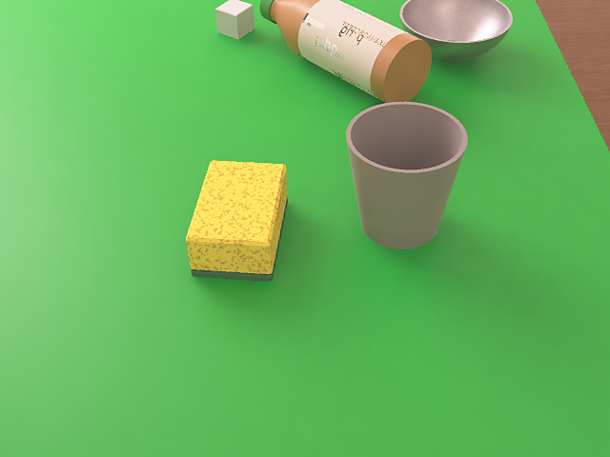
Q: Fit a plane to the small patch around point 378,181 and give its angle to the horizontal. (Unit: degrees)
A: 81
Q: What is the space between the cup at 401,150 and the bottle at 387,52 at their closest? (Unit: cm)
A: 9.9
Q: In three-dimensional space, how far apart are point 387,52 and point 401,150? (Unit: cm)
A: 11.7
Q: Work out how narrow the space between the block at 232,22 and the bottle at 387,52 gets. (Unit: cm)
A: 1.5
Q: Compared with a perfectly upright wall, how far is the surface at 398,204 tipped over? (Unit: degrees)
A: 9
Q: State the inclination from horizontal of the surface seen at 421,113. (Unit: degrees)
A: 81
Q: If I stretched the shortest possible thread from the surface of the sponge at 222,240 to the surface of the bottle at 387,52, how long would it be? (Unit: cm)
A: 13.2
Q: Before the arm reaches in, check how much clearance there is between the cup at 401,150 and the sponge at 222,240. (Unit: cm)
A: 5.0
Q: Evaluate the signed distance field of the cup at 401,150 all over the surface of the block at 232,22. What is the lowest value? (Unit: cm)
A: 26.3
